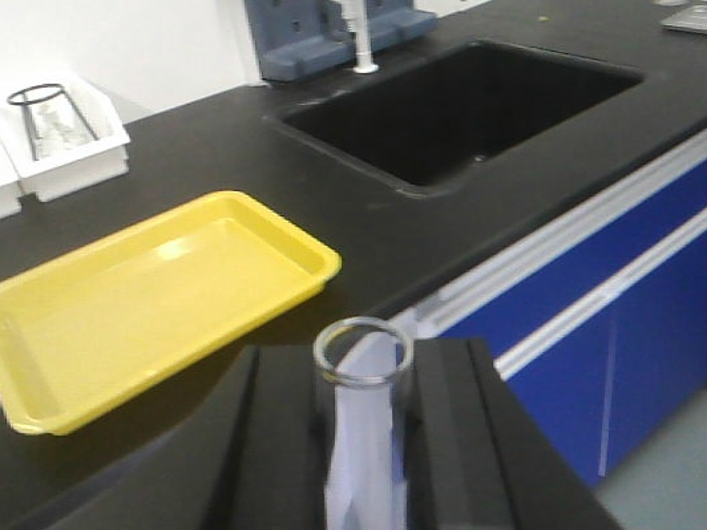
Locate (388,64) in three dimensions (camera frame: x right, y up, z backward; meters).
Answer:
(0.070, 0.399, -1.281)

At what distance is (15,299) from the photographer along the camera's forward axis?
2.395 ft

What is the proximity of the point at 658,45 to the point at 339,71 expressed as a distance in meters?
0.590

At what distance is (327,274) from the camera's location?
26.53 inches

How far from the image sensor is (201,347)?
1.985ft

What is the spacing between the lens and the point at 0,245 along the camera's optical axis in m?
0.874

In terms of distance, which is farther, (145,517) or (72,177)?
(72,177)

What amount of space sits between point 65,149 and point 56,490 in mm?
638

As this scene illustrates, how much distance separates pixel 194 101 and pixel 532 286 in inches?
29.37

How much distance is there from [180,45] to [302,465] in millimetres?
1226

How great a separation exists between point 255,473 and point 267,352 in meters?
0.032

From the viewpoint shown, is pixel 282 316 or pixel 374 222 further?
pixel 374 222

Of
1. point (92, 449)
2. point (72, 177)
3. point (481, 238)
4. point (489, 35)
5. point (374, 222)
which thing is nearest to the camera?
point (92, 449)

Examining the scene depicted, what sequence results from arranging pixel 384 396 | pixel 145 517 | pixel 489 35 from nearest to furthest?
pixel 145 517
pixel 384 396
pixel 489 35

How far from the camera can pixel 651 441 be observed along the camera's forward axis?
1.396 m

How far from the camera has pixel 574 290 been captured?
0.930 m

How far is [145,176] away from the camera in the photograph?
0.994 meters

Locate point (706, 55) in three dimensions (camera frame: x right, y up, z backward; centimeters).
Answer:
(60.4, 36.0, -110.8)

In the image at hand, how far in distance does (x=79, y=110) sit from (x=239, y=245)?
42.1cm

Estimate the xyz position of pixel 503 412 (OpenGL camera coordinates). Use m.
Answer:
(0.021, -0.021, -0.094)

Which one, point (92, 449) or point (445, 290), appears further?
point (445, 290)

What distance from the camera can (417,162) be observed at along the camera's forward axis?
1351 mm

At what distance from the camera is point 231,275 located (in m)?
0.749
